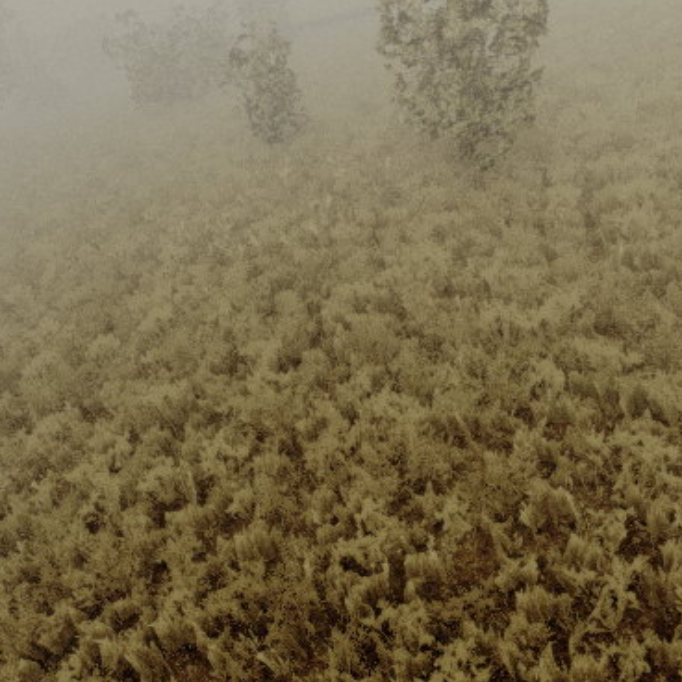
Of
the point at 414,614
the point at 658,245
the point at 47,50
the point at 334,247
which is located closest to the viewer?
the point at 414,614

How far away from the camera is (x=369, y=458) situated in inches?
250

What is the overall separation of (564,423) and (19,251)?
45.5 ft

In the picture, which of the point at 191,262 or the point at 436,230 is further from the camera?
the point at 191,262

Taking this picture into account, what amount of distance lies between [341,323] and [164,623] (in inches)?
178

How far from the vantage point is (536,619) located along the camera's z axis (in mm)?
5153

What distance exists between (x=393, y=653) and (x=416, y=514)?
1.44 metres

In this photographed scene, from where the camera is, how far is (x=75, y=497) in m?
6.80

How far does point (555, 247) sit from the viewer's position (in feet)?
29.2

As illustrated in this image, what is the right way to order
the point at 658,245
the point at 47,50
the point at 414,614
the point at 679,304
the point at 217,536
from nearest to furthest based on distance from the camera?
the point at 414,614, the point at 217,536, the point at 679,304, the point at 658,245, the point at 47,50

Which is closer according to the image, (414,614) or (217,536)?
(414,614)

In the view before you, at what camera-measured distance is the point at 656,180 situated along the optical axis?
8915mm

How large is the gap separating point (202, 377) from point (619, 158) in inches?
307

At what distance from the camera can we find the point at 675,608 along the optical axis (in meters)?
5.09

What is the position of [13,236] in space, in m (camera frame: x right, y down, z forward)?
(-9.25, -2.93, 15.33)

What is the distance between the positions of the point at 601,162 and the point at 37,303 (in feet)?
35.0

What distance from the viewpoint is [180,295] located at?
32.6 feet

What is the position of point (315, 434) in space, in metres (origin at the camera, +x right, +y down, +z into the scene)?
(-0.34, 1.02, 7.14)

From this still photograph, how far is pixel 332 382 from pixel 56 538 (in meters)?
3.67

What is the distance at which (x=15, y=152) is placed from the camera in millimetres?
27728

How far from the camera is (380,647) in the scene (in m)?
4.96

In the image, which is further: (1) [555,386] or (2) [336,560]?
(1) [555,386]
